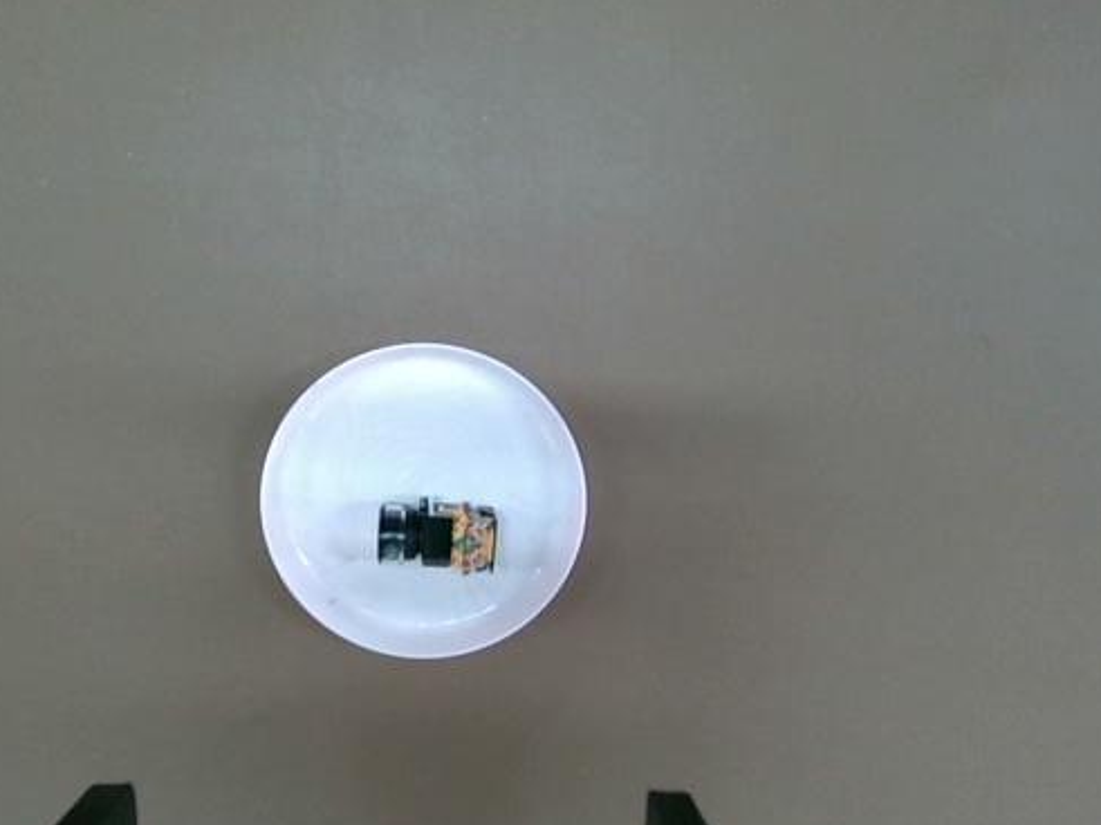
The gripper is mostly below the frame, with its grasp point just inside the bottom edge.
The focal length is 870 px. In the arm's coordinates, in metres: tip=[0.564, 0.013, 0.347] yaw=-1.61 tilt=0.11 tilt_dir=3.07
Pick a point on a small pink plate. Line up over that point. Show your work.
Small pink plate: pixel (406, 418)
Going straight down, the gripper lands at: (433, 466)
Error right in the image ≈ -0.015 m
Error up in the image ≈ 0.028 m
Image right, in the arm's axes = (cos(yaw), sin(yaw)) = (cos(-1.61), sin(-1.61)) = (-0.039, -0.999)
Image up, in the arm's axes = (-sin(yaw), cos(yaw)) = (0.999, -0.039)
Move = error right · image right + error up · image up = -0.015 · (-0.039, -0.999) + 0.028 · (0.999, -0.039) = (0.029, 0.014) m
New position = tip + move = (0.564, 0.013) + (0.029, 0.014) = (0.593, 0.027) m
Length of the move = √(0.029² + 0.014²) = 0.032 m
Lined up to begin with (within 0.02 m)? 0.032 ≥ 0.02, so no
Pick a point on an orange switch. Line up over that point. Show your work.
Orange switch: pixel (436, 536)
Going straight down, the gripper lands at: (433, 466)
Error right in the image ≈ 0.001 m
Error up in the image ≈ -0.035 m
Image right, in the arm's axes = (cos(yaw), sin(yaw)) = (cos(-1.61), sin(-1.61)) = (-0.039, -0.999)
Image up, in the arm's axes = (-sin(yaw), cos(yaw)) = (0.999, -0.039)
Move = error right · image right + error up · image up = 0.001 · (-0.039, -0.999) + (-0.035) · (0.999, -0.039) = (-0.035, 0.000) m
New position = tip + move = (0.564, 0.013) + (-0.035, 0.000) = (0.529, 0.013) m
Length of the move = √((-0.035)² + 0.000²) = 0.035 m
Lined up to begin with (within 0.02 m)? 0.035 ≥ 0.02, so no
